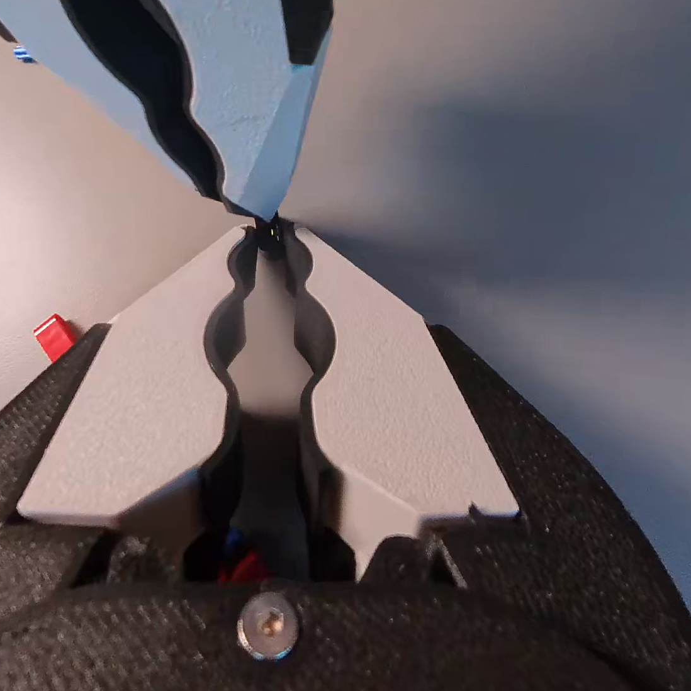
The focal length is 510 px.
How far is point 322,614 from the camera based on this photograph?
0.055 m

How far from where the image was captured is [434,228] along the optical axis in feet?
0.501

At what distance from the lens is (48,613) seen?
51 millimetres

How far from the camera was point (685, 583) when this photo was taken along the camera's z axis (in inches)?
5.47

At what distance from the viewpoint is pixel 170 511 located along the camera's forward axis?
0.067 m

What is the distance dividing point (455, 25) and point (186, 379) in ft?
0.498

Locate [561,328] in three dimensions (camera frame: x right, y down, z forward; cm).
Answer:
(5.6, -0.6, 14.8)

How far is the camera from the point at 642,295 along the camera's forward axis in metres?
0.150

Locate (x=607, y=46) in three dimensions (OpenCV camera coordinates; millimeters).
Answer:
(80, -95, 161)

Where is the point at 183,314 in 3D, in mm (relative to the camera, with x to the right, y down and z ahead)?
(-32, -6, 95)

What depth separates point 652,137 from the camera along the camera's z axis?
0.513 feet

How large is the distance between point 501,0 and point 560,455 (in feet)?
0.514

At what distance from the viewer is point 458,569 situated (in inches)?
2.57

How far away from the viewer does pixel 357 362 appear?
90mm
